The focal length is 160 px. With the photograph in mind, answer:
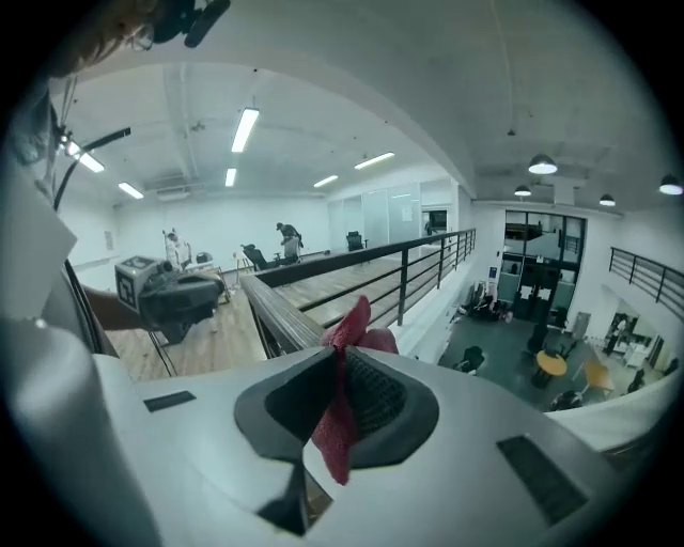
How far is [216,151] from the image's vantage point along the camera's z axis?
287.5cm

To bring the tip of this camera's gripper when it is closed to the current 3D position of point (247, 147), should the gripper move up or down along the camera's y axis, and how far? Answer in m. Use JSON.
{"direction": "up", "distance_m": 3.306}

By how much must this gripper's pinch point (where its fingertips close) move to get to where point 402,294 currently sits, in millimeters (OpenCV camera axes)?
(623, 184, 1483)

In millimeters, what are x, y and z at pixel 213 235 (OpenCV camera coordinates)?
(-4553, -1260, 4753)

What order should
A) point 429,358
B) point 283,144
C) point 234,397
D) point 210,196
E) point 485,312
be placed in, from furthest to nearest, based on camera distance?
1. point 485,312
2. point 210,196
3. point 283,144
4. point 429,358
5. point 234,397

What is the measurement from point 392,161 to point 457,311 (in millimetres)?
6839

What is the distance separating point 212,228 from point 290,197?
332.9 cm

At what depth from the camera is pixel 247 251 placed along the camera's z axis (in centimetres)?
311.8

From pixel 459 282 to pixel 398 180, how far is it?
12.475 ft

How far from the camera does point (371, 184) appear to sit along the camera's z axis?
18.057 ft

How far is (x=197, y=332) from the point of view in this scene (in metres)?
1.815

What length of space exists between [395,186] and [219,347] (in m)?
5.852

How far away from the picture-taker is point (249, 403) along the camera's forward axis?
121mm

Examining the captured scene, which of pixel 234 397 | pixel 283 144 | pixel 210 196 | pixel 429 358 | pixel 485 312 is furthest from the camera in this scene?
pixel 485 312

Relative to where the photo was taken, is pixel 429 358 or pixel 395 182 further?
pixel 395 182

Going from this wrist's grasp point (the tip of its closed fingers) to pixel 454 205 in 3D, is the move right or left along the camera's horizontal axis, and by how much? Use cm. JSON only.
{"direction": "right", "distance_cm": 300.2}

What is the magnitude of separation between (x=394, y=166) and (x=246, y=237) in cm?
588.2

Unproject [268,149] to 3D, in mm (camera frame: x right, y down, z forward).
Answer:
(-2052, -3420, 3654)

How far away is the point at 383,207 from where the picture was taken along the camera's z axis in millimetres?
5336

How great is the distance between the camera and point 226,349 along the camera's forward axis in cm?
154.2

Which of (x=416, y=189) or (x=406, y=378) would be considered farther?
(x=416, y=189)

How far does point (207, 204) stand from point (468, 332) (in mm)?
10577

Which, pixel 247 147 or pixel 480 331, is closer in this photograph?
pixel 247 147

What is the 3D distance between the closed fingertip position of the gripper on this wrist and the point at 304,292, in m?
3.192

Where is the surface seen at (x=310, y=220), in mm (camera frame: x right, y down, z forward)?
(-1394, -2224, 6846)

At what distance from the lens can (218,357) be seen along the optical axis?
1.414m

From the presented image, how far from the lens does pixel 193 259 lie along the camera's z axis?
4426 millimetres
